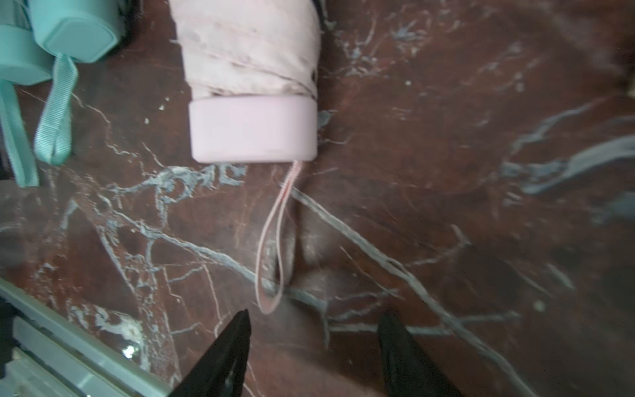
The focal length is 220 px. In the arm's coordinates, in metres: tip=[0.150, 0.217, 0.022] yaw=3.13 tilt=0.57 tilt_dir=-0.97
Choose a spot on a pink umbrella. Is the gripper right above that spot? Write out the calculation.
Pink umbrella: at (251, 86)
Spot straight below the gripper: (324, 305)
Gap right in the image ≈ -0.019 m
Gap up in the image ≈ 0.089 m
Image right, in the arm's axes = (cos(yaw), sin(yaw)) = (cos(3.13), sin(3.13)) = (-1.000, 0.012)
Image up, in the arm's axes = (-sin(yaw), cos(yaw)) = (-0.012, -1.000)
Move = gap right · image right + gap up · image up = -0.019 · (-1.000, 0.012) + 0.089 · (-0.012, -1.000) = (0.018, -0.089) m
Goal = tip + move = (0.150, 0.217) + (0.018, -0.089) = (0.168, 0.128) m
Distance to move = √(0.018² + (-0.089)²) = 0.091 m
Lined up (within 0.02 m)? 0.091 ≥ 0.02, so no
